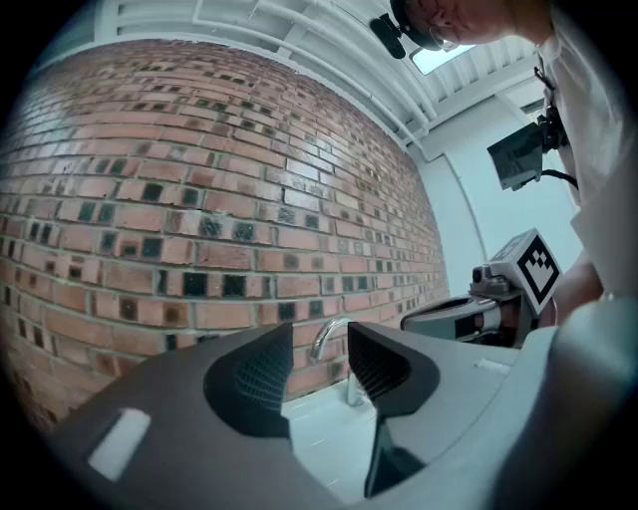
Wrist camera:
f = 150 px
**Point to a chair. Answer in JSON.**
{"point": null}

**Compute the norm of the vector from the point at column 410, row 132 to the point at column 215, row 170. Use m. Answer in JSON.**
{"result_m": 1.769}

